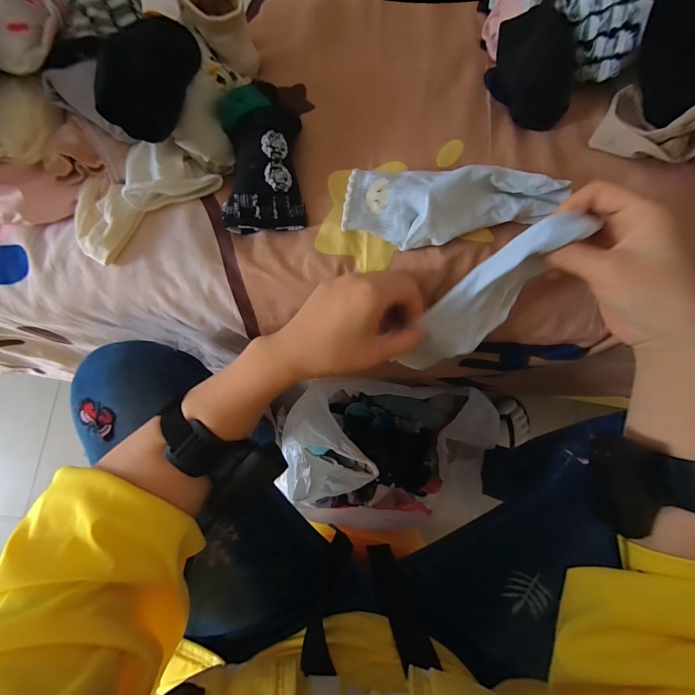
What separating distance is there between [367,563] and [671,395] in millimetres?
368

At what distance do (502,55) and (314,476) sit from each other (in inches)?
21.44

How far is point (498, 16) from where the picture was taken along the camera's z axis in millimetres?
348

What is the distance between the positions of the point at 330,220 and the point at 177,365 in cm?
21.1

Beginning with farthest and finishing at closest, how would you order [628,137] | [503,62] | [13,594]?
[503,62]
[628,137]
[13,594]

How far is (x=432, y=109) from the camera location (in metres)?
0.341

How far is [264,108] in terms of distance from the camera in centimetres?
28.7

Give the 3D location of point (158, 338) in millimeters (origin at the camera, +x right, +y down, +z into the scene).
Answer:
(-232, -11, 398)

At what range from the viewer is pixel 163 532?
23.9cm

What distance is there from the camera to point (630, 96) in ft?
1.062

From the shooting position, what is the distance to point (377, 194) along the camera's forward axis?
292 millimetres

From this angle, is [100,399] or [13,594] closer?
[13,594]

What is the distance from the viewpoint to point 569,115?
34.2cm

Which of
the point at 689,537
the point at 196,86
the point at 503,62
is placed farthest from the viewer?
the point at 503,62

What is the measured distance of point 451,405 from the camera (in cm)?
67.0

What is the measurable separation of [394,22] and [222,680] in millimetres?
622

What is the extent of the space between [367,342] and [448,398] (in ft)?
1.525

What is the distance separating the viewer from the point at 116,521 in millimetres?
225

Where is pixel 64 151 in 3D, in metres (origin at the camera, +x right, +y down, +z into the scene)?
(-0.254, -0.175, 0.289)

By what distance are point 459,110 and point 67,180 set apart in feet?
1.262

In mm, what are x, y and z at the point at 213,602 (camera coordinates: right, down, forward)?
(-131, 248, 316)
